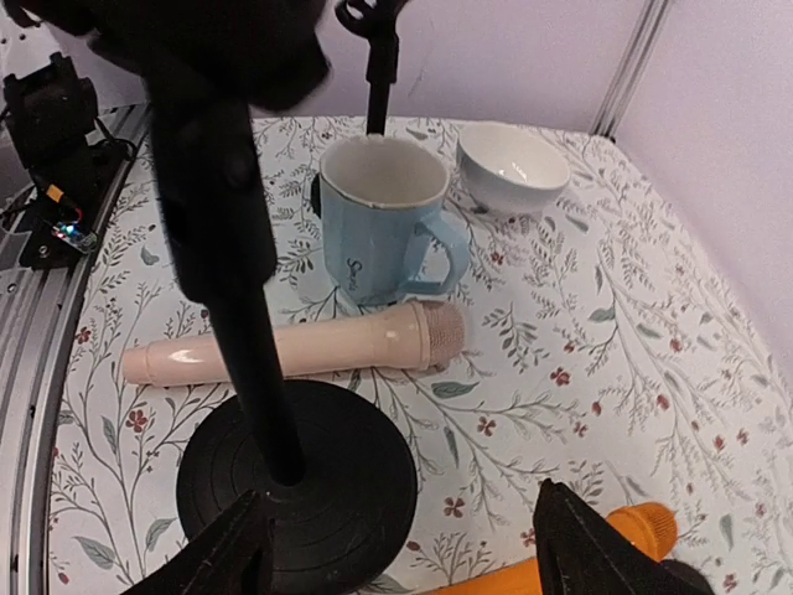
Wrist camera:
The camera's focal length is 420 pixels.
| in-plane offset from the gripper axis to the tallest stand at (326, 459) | 3.3 cm left; 5.6 cm down |
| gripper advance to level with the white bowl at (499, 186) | 31.2 cm |
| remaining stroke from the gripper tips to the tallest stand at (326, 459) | 6.8 cm |
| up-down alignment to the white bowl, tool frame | 1.9 cm up |
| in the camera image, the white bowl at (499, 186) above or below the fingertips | above |
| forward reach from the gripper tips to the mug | 22.9 cm |
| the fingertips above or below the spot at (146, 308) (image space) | below |
